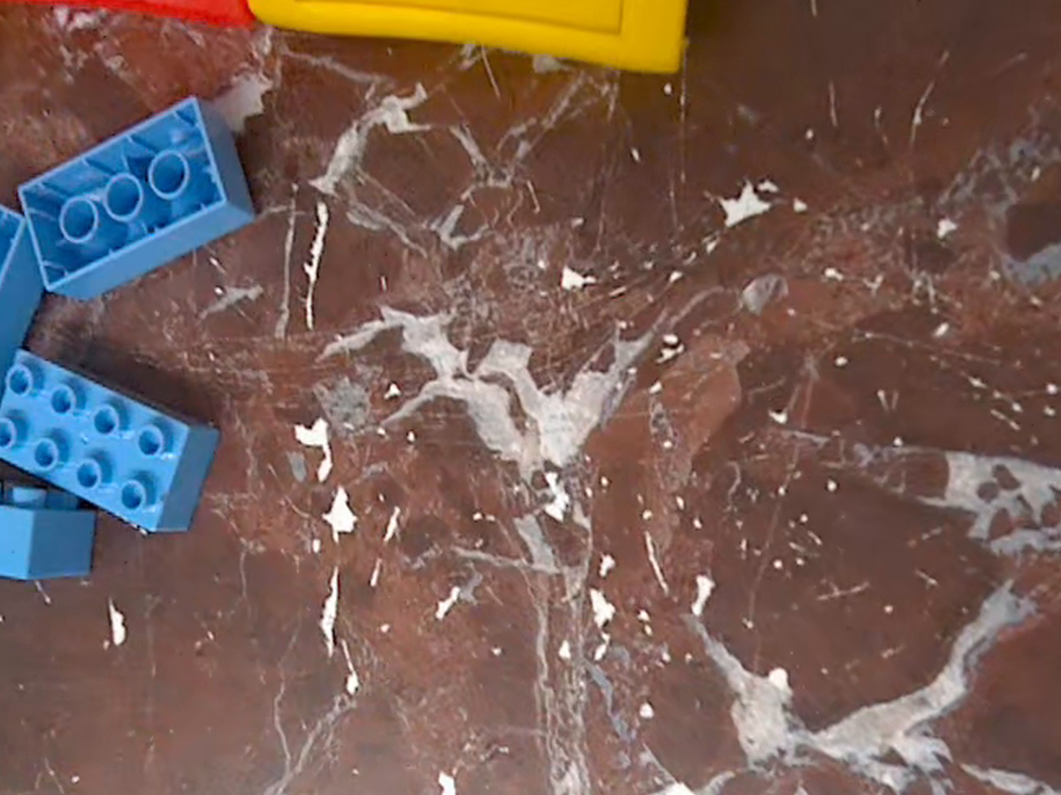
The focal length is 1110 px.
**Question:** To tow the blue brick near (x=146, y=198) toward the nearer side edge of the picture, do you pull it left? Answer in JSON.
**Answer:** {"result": "yes"}

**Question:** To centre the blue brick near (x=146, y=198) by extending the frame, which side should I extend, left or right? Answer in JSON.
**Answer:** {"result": "left"}

